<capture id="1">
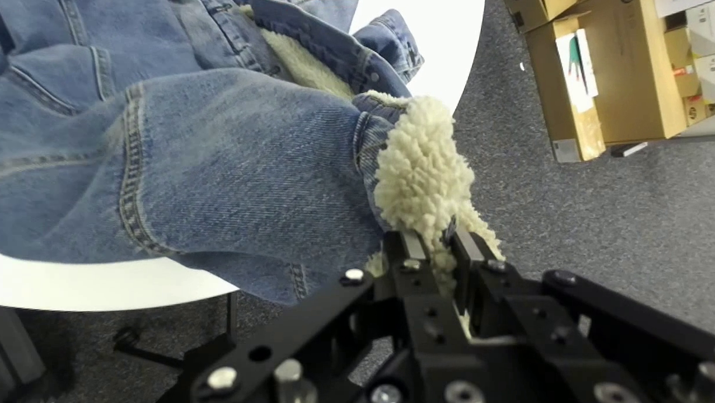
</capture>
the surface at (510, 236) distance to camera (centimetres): 180
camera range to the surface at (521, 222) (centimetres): 182
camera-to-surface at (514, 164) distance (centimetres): 179
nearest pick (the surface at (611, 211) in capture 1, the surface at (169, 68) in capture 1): surface at (169, 68) in capture 1
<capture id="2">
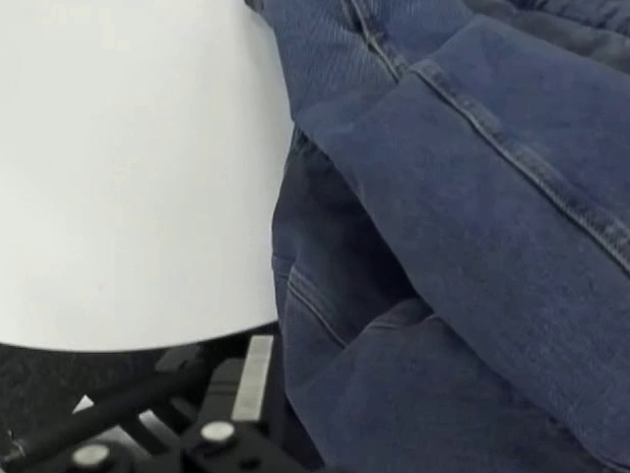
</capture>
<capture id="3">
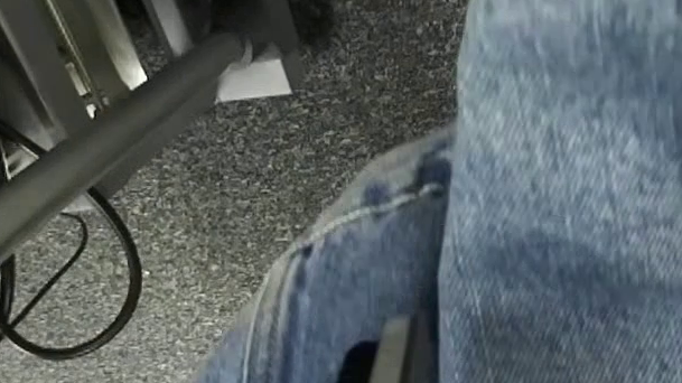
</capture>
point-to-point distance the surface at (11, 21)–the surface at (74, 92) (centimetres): 8
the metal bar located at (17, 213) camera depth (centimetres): 55
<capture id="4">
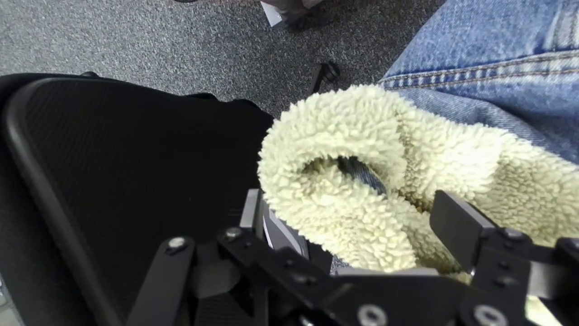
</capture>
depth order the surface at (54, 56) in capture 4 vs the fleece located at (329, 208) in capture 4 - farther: surface at (54, 56) in capture 4
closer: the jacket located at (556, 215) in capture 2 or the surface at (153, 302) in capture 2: jacket located at (556, 215) in capture 2
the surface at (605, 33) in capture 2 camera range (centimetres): 44
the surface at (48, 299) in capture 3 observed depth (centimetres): 140
